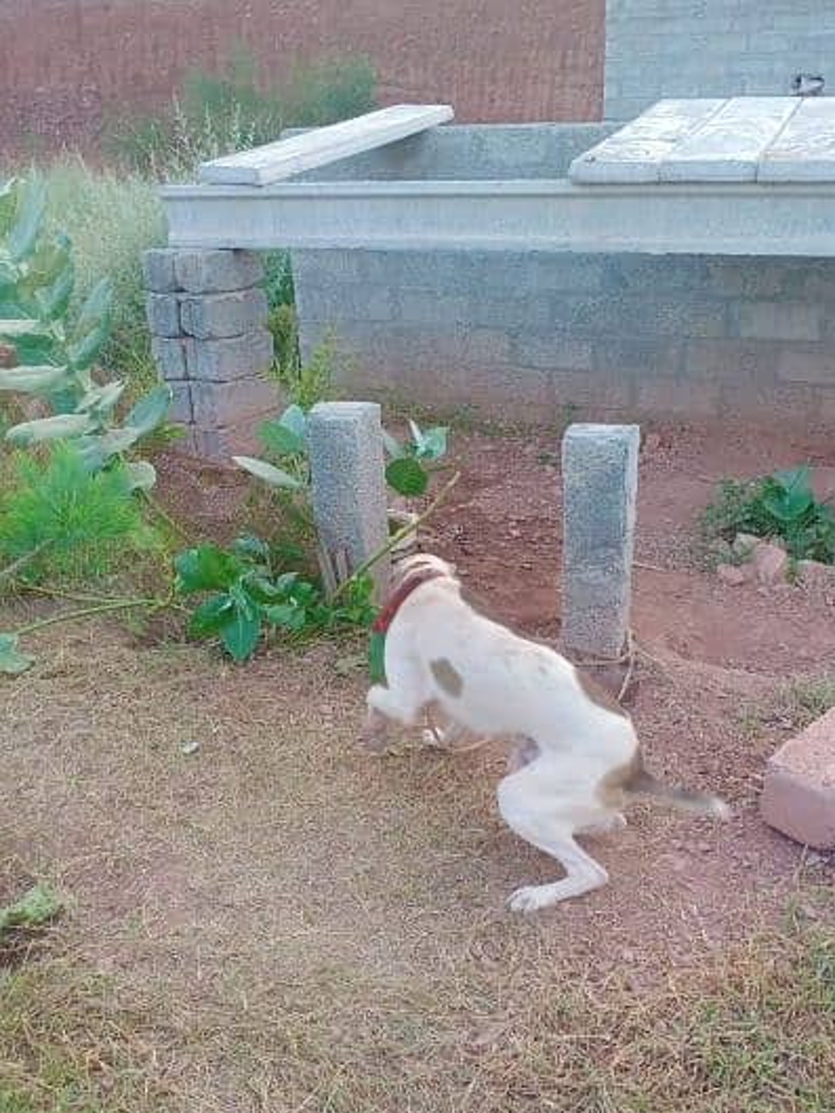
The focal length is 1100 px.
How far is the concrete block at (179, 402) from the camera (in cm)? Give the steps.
Edge pixels: (178, 381), (181, 424)
Physical size ≈ 22.7 cm
Size in pixels = √((181 - 178)² + (424 - 381)²) = 43 px
Distance = focal length × physical size / size in pixels = 1100 × 22.7 / 43 = 580.7 cm
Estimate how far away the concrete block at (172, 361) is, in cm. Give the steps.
Edge pixels: (169, 338), (169, 380)
Physical size ≈ 22.1 cm
Size in pixels = 380 - 338 = 42 px
Distance = focal length × physical size / size in pixels = 1100 × 22.1 / 42 = 578.8 cm
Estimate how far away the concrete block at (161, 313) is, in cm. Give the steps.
Edge pixels: (163, 294), (163, 337)
Physical size ≈ 21.8 cm
Size in pixels = 337 - 294 = 43 px
Distance = focal length × physical size / size in pixels = 1100 × 21.8 / 43 = 557.7 cm
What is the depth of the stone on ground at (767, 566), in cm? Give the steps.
Edge pixels: (769, 543), (769, 585)
Physical size ≈ 19.2 cm
Size in pixels = 585 - 543 = 42 px
Distance = focal length × physical size / size in pixels = 1100 × 19.2 / 42 = 502.9 cm
